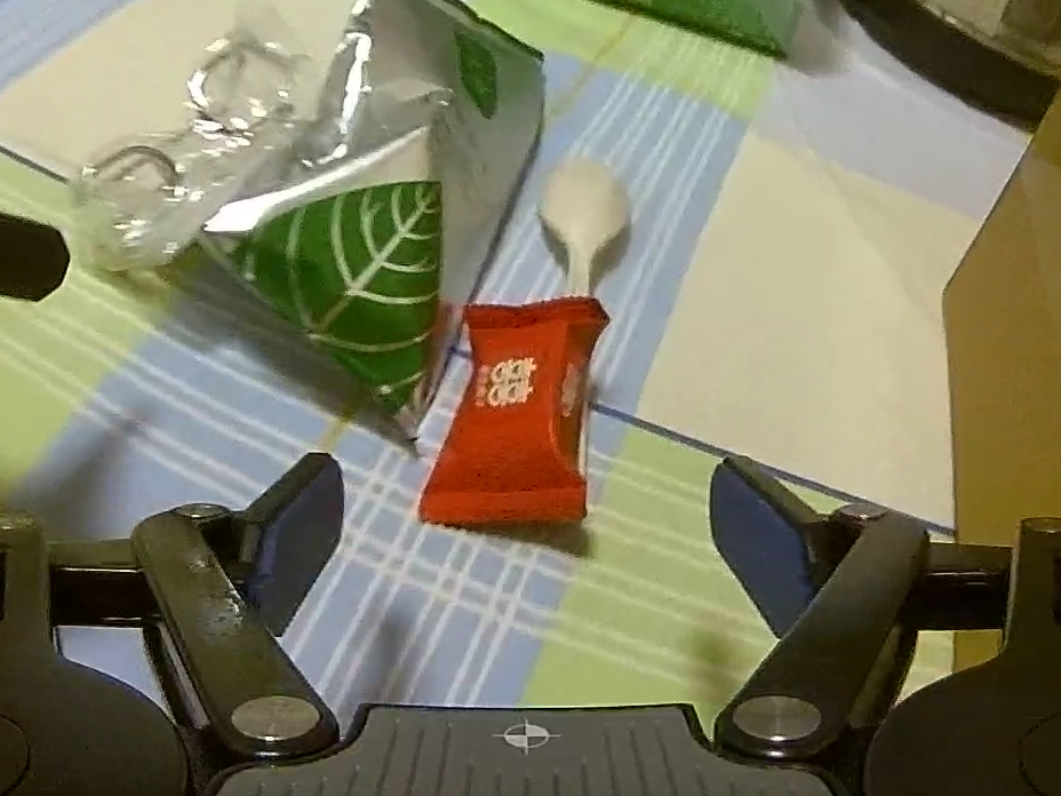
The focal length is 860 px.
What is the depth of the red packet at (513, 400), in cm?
23.8
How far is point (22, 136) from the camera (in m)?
0.300
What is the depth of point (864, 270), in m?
0.317
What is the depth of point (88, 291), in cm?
25.5
